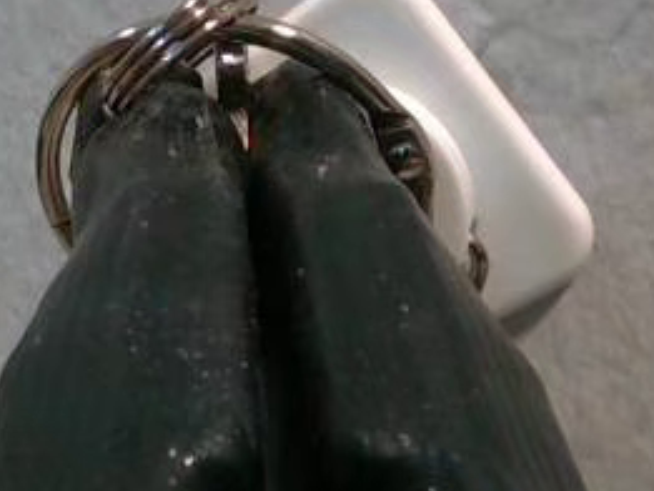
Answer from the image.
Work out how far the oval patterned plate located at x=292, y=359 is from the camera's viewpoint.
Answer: The camera can't see the oval patterned plate from here.
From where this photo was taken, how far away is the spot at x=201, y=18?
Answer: 11.1 centimeters
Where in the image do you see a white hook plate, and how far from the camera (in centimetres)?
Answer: x=479, y=134, 10.7 centimeters
